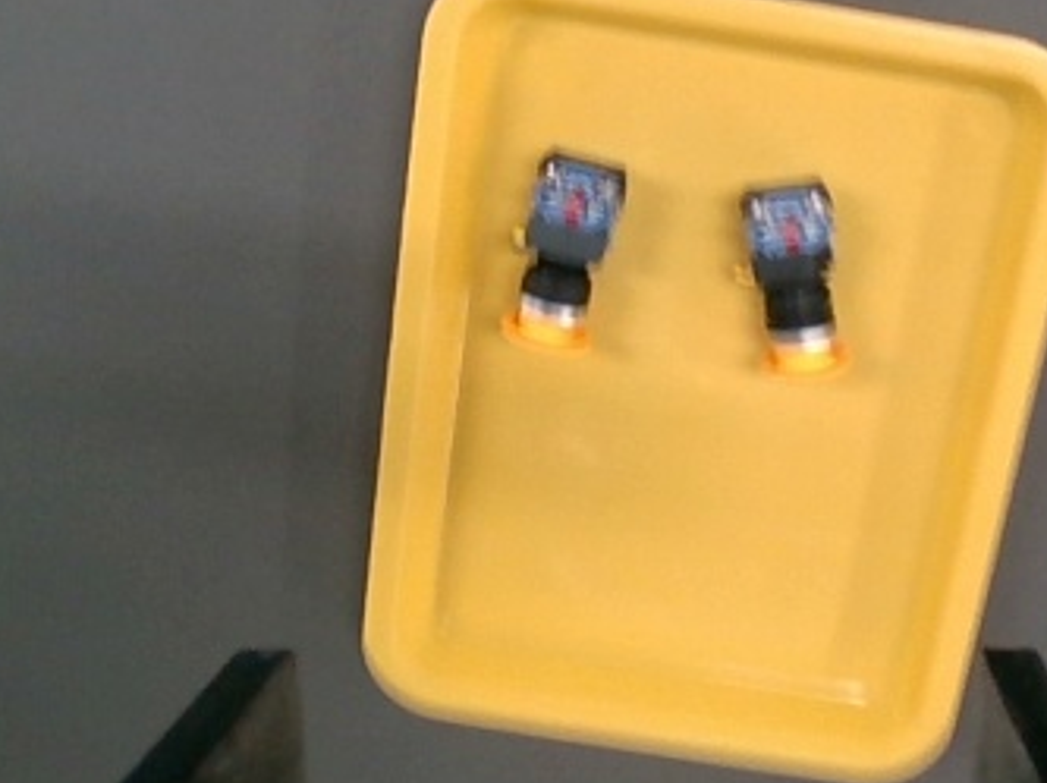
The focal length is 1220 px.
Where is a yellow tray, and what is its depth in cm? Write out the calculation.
Location: (646, 545)
Opposite edges: (395, 324), (1023, 422)
Span in the image = sqrt((1023 - 395)^2 + (422 - 324)^2) = 636 px
Real span: about 26.6 cm
Depth = focal length * real span / span in the image = 1220 * 26.6 / 636 = 51.0 cm
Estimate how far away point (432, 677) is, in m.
0.552
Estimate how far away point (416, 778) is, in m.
0.591
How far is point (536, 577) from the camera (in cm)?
56.1
